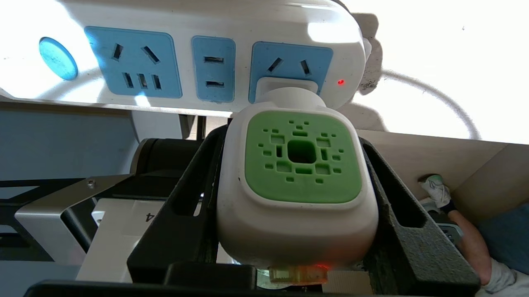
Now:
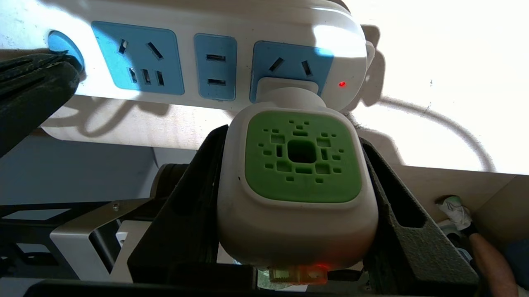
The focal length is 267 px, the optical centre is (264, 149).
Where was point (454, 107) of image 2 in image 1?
[476, 67]
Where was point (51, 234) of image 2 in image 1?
[16, 214]
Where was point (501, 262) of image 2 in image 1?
[477, 236]
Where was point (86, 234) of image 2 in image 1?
[57, 214]
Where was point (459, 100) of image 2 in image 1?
[483, 57]
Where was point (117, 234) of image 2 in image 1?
[93, 213]
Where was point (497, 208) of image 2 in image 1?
[476, 186]
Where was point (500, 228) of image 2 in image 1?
[477, 205]
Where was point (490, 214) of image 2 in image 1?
[469, 192]
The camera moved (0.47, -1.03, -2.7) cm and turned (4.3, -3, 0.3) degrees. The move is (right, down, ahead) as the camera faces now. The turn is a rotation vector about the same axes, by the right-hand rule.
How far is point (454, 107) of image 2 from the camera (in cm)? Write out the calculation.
Same point in image 1: (476, 67)
Lens distortion: small
With the camera's turn undone = (476, 67) rotated by (-4.3, 3, -0.3) degrees = (495, 84)
Parallax in x = 495 - 454 = 41 px
Pixels from centre = 495 - 264 = 231 px
Depth = (focal length * move right - pixels from centre * move ahead) / parallax = (267 * 0.47 - 231 * (-2.7)) / 41 = (125.49 - (-623.7)) / 41 = 749.19 / 41 = 18.3 cm
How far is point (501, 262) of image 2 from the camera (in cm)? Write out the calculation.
Same point in image 1: (477, 236)
Lens distortion: too large to triangulate
Depth ~ 106.6 cm
